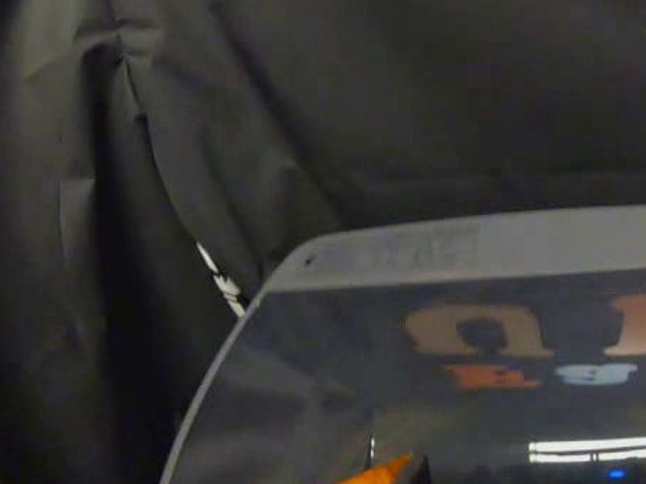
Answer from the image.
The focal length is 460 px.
What's the straight distance from the surface at (543, 17) over to the booth wall at pixel (496, 73)? Answer in inches. Tell me briefly.
4.0 inches or so.

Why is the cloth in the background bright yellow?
The background cloth isn't yellow; it's dark grey or black.

Give me the range from the camera to the surface at (543, 17). Answer in inches. Tell me briefly.
Roughly 17.3 inches.

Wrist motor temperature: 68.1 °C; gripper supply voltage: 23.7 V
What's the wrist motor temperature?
The wrist motor temperature is 68.1 °C.

Need depth of the booth wall at pixel (496, 73) from the camera. Answer in inches. Tell me briefly.
Around 20.0 inches.

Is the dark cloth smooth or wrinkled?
The dark cloth is wrinkled, with visible creases and folds.

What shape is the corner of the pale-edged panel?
The corner is rounded.

If I'm looking through this camera, how far away is the surface at (201, 57)? Answer in inches. Tell me briefly.
Roughly 25.7 inches.

